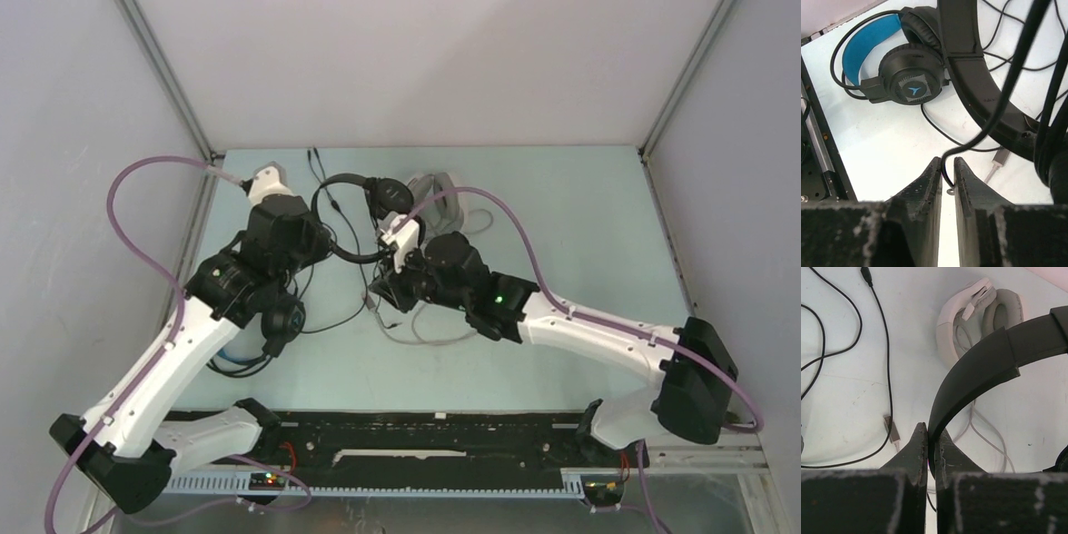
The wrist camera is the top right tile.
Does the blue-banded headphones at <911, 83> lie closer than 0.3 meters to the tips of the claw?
yes
